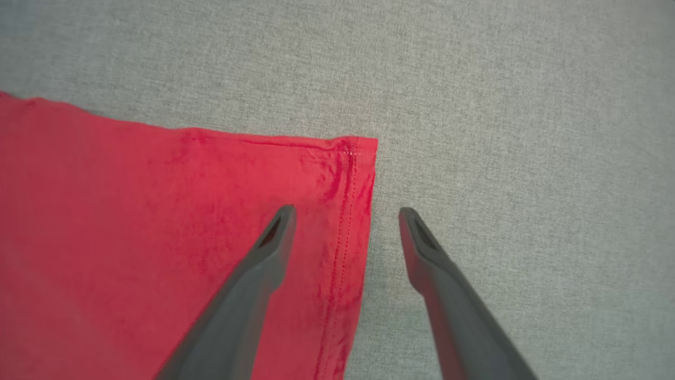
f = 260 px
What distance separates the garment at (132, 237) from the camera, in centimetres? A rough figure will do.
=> ~13 cm.
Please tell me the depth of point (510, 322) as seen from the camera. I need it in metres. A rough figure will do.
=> ~0.15 m.
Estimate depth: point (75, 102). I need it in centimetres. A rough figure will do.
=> ~13 cm.
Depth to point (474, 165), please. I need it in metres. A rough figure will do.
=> ~0.15 m.
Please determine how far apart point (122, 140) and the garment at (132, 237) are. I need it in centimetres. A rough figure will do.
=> ~5 cm.
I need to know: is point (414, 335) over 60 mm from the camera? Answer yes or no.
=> Yes.
